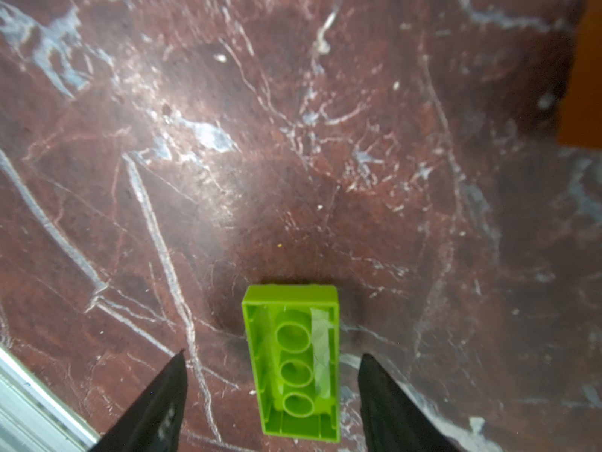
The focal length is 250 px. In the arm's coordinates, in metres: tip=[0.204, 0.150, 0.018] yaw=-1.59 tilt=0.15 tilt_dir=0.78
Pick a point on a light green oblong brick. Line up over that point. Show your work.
Light green oblong brick: at (290, 363)
Where the gripper would land: (273, 359)
Offset right in the picture ≈ 0.006 m
Offset up in the picture ≈ -0.002 m
Picture right, in the arm's axes = (cos(yaw), sin(yaw)) = (cos(-1.59), sin(-1.59)) = (-0.019, -1.000)
Picture up, in the arm's axes = (-sin(yaw), cos(yaw)) = (1.000, -0.019)
Move = offset right × picture right + offset up × picture up = 0.006 × (-0.019, -1.000) + (-0.002) × (1.000, -0.019) = (-0.002, -0.006) m
Goal = tip + move = (0.204, 0.150) + (-0.002, -0.006) = (0.202, 0.144) m
Distance to move = √((-0.002)² + (-0.006)²) = 0.006 m
Lined up before the move (within 0.02 m)? 0.006 < 0.02, so yes
